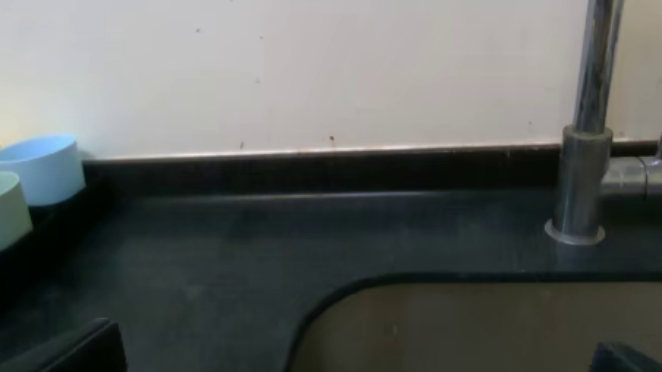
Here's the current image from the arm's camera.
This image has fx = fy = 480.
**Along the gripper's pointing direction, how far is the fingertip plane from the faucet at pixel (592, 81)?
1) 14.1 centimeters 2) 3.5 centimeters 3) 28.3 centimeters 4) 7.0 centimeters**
3)

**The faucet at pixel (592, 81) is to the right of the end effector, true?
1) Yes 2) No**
1)

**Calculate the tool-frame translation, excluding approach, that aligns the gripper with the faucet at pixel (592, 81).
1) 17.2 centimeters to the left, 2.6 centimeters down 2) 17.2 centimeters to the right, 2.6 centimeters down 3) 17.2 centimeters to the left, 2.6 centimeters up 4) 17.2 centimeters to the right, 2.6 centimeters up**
2)

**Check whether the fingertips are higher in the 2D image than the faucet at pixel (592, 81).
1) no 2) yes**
1)

